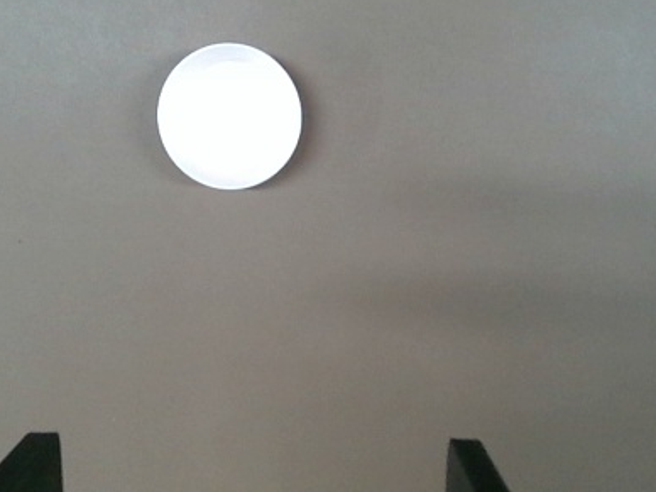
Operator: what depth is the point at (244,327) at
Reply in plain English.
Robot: The depth at the point at (244,327) is 618 mm.
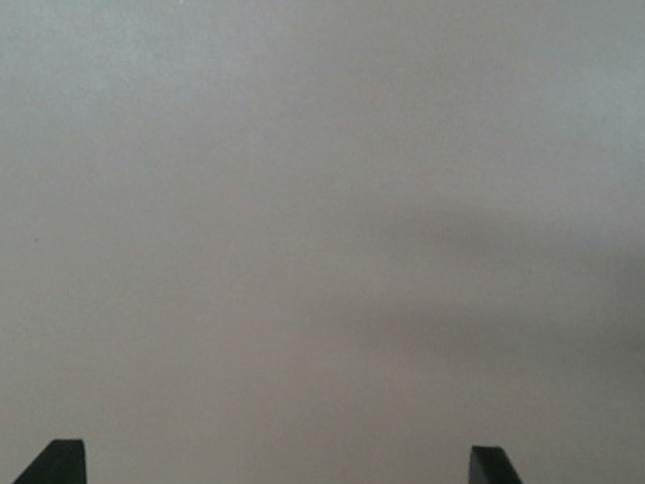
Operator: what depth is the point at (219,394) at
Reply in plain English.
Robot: The depth at the point at (219,394) is 639 mm.
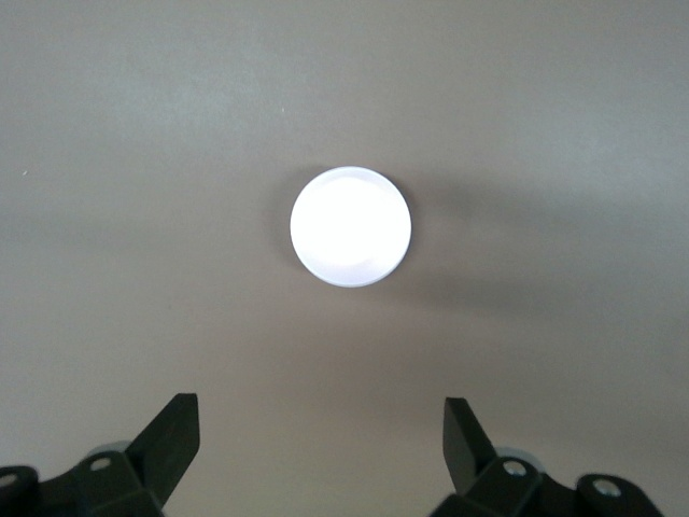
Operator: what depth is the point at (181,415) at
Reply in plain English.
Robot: The depth at the point at (181,415) is 137 mm.
